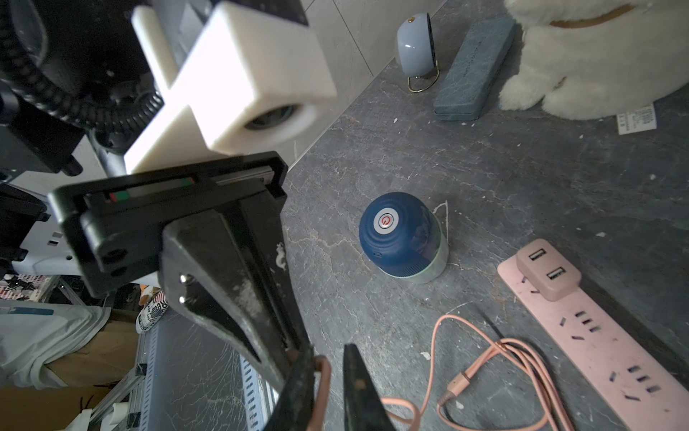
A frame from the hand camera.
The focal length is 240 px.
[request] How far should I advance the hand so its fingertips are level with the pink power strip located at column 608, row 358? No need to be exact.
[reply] Estimated 7 cm.
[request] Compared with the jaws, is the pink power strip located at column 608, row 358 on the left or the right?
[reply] Easy: right.
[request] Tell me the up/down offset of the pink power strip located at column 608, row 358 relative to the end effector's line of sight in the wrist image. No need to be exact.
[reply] 10 cm down.
